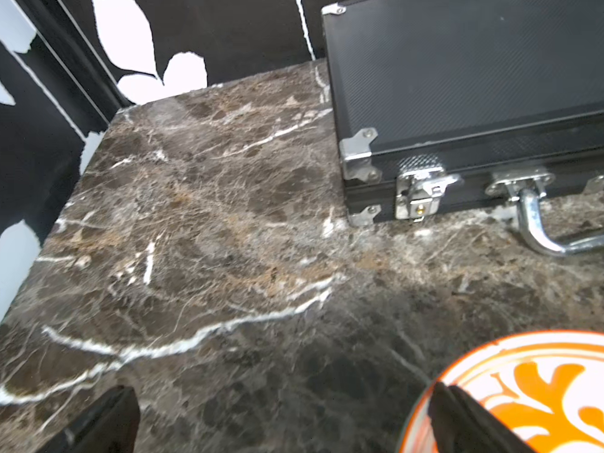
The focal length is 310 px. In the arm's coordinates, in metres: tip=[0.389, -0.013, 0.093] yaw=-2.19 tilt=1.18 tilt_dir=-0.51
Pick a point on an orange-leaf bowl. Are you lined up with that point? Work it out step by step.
Orange-leaf bowl: at (590, 424)
Where the gripper would land if lowered vertically: (321, 437)
Gap right in the picture ~ 0.097 m
Gap up in the picture ~ -0.005 m, ignoring height (the point only appears above the landing spot because of the viewpoint)
Picture right, in the arm's axes = (cos(yaw), sin(yaw)) = (cos(-2.19), sin(-2.19)) = (-0.580, -0.814)
Picture up, in the arm's axes = (-sin(yaw), cos(yaw)) = (0.814, -0.580)
Move = gap right * picture right + gap up * picture up = 0.097 * (-0.580, -0.814) + (-0.005) * (0.814, -0.580) = (-0.060, -0.076) m
Target = tip + move = (0.389, -0.013) + (-0.060, -0.076) = (0.329, -0.089) m
Distance to move = sqrt((-0.060)**2 + (-0.076)**2) = 0.097 m
Lined up (within 0.02 m)? 0.097 >= 0.02, so no
